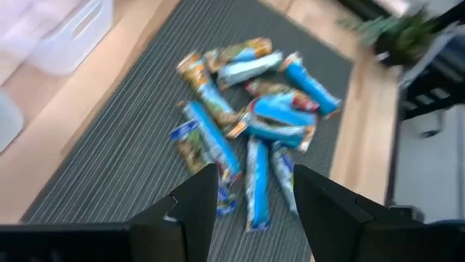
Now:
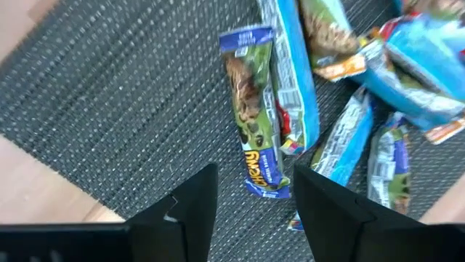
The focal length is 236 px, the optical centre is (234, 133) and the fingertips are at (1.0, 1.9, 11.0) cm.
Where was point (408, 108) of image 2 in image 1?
[280, 137]
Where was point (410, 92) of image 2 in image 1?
[277, 129]
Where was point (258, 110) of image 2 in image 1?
[202, 163]
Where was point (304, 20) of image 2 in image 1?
[210, 112]
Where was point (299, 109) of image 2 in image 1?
[223, 155]
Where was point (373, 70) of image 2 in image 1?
[252, 124]
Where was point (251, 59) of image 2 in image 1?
[190, 139]
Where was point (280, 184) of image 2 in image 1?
[229, 199]
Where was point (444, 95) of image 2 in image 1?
[293, 125]
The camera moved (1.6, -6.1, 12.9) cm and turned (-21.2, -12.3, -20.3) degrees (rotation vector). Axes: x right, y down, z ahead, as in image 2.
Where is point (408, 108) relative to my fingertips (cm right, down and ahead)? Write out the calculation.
In image 1: (280, 137)
Lens distortion: small
Corrected for the turn = (280, 137) rotated by (21.2, 12.3, 20.3) degrees = (351, 73)
Parallax in x = 351 - 408 = -57 px
Pixels from centre = 351 - 234 = 117 px
Depth = (focal length * move right - pixels from centre * move ahead) / parallax = (236 * 1.6 - 117 * 12.9) / (-57) = (377.6 - 1509.3) / (-57) = -1131.7 / (-57) = 19.9 cm
Right of the camera ≈ 14.9 cm
Down from the camera ≈ -2.1 cm
Offset = (right, down, depth) - fingertips = (14.9, -2.1, 19.9) - (1.0, 1.9, 11.0) = (13.9, -4.0, 8.9) cm
Would the fingertips close on that exact spot? no
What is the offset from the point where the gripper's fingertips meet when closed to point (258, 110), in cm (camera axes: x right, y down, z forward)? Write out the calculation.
In image 1: (202, 163)
Lens distortion: small
Corrected for the turn = (202, 163) rotated by (21.2, 12.3, 20.3) degrees = (259, 72)
Parallax in y = 72 - 110 = -38 px
Pixels from centre = 72 - 133 = -61 px
Depth = (focal length * move down - pixels from centre * move ahead) / parallax = (236 * (-6.1) - (-61) * 12.9) / (-38) = (-1439.6 - (-786.9)) / (-38) = -652.7 / (-38) = 17.2 cm
Right of the camera = (x - centre x) * depth / focal length = (258 - 234) * 17.2 / 236 = 1.7 cm
Down from the camera = (y - centre y) * depth / focal length = (110 - 133) * 17.2 / 236 = -1.7 cm
Offset = (right, down, depth) - fingertips = (1.7, -1.7, 17.2) - (1.0, 1.9, 11.0) = (0.7, -3.6, 6.2) cm
Would the fingertips close on that exact spot? no
